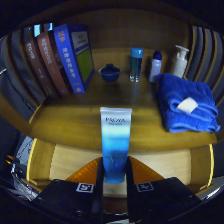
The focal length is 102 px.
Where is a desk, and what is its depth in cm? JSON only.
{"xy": [69, 121], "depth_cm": 23.7}
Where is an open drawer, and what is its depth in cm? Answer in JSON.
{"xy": [69, 161], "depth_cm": 27.2}
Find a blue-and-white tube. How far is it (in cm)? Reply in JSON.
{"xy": [115, 137], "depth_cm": 10.8}
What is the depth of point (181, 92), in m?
0.19
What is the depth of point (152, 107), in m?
0.25
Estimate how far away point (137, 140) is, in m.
0.20
